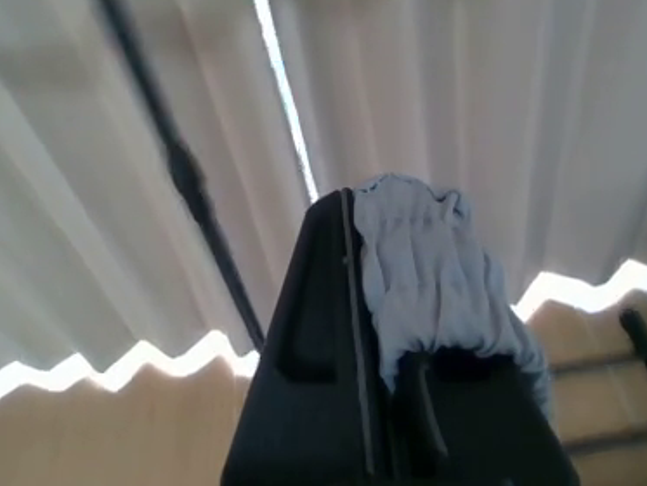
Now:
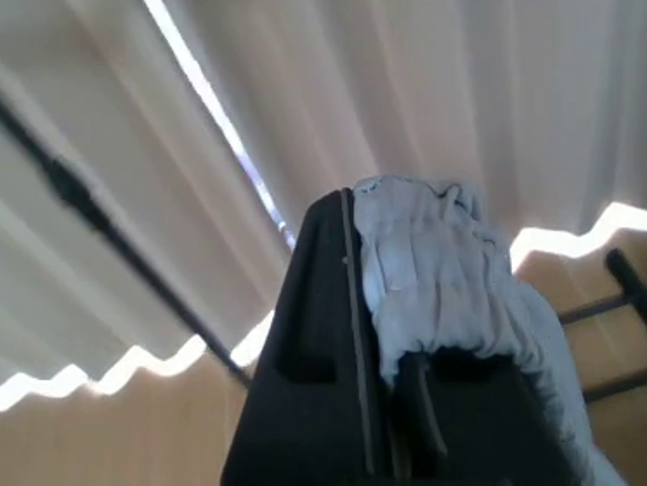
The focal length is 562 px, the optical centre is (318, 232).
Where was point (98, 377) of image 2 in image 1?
[101, 371]
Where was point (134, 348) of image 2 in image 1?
[142, 342]
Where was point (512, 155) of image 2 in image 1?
[552, 204]
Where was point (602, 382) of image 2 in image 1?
[609, 432]
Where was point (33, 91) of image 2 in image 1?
[124, 76]
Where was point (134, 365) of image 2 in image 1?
[141, 361]
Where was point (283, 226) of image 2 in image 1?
hidden
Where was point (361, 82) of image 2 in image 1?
[433, 114]
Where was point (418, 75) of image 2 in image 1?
[485, 116]
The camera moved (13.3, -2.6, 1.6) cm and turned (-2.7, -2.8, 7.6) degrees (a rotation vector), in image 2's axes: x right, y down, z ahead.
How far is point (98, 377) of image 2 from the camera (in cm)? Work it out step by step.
Match in image 1: (101, 371)
Lens distortion: small
Corrected for the turn = (101, 371) rotated by (2.7, 2.8, -7.6) degrees = (152, 366)
Disparity in x = 152 - 98 = 54 px
Pixels from centre = 152 - 318 = -166 px
Depth = (focal length * move right - pixels from centre * move ahead) / disparity = (562 * 13.3 - (-166) * 1.6) / 54 = (7474.6 - (-265.6)) / 54 = 7740.2 / 54 = 143.3 cm
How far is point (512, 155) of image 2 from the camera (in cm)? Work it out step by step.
Match in image 1: (552, 204)
Lens distortion: small
Corrected for the turn = (552, 204) rotated by (2.7, 2.8, -7.6) degrees = (578, 143)
Disparity in x = 578 - 512 = 66 px
Pixels from centre = 578 - 318 = 260 px
Depth = (focal length * move right - pixels from centre * move ahead) / disparity = (562 * 13.3 - 260 * 1.6) / 66 = (7474.6 - 416) / 66 = 7058.6 / 66 = 106.9 cm
